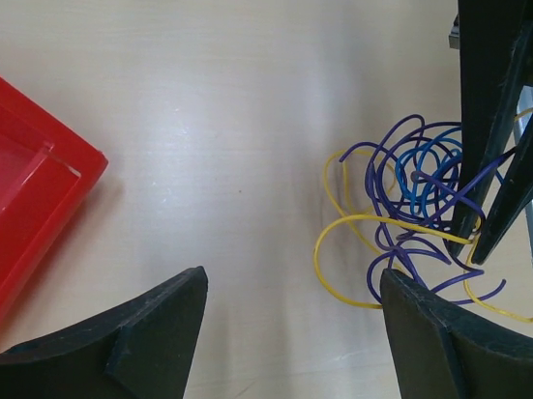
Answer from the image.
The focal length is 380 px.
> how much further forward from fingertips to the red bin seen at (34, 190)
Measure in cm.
4.5 centimetres
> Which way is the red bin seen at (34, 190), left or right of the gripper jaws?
left
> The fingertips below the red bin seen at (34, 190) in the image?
yes
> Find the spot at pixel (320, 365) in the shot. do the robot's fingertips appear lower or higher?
higher
